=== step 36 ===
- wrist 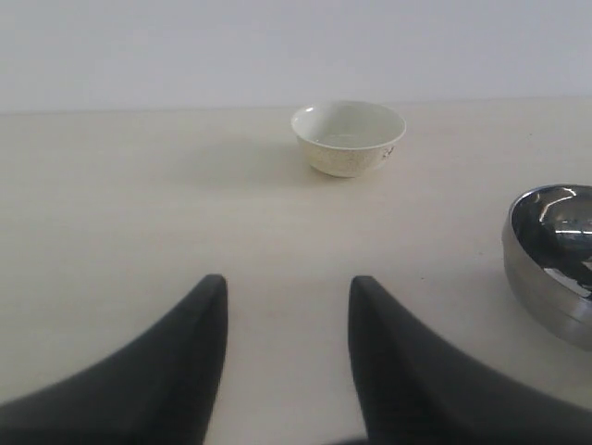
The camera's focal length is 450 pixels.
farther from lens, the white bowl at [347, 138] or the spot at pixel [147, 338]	white bowl at [347, 138]
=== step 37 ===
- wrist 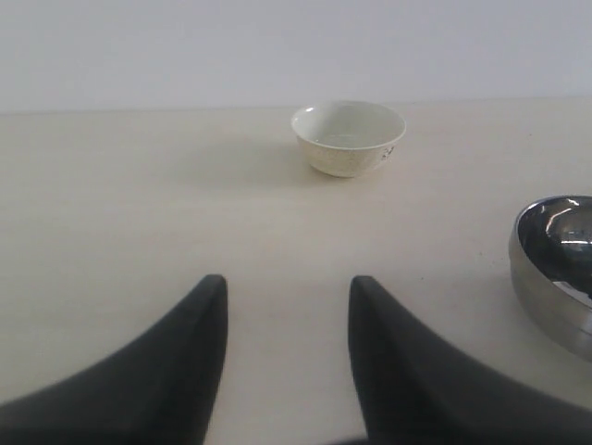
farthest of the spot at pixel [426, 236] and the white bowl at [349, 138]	white bowl at [349, 138]
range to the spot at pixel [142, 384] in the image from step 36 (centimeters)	6.5
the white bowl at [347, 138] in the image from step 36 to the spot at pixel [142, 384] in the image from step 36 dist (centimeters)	51.8
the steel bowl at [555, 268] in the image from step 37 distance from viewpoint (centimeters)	34.8
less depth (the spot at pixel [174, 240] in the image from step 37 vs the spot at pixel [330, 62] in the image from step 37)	spot at pixel [174, 240] in the image from step 37
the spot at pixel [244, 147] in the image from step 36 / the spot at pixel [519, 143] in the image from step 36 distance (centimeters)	34.3
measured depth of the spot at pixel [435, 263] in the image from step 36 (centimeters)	39.1
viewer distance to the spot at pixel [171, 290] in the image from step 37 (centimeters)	37.0
